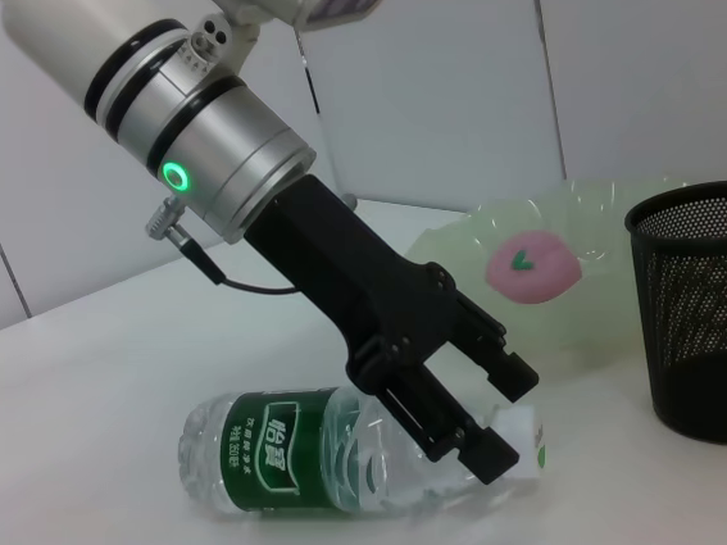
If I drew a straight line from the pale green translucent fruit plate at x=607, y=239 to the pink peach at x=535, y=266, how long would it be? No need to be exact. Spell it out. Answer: one hundred four millimetres
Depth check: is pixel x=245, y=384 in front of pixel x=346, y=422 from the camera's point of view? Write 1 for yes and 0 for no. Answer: 0
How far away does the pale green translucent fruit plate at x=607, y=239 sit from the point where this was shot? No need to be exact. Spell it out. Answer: five hundred ninety-two millimetres
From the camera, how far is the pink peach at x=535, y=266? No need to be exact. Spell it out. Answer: five hundred twenty millimetres
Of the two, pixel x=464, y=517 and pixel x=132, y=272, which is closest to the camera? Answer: pixel x=464, y=517
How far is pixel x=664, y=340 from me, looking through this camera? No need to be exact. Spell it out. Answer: three hundred sixty-two millimetres
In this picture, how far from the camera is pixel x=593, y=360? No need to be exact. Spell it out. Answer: four hundred sixty-seven millimetres
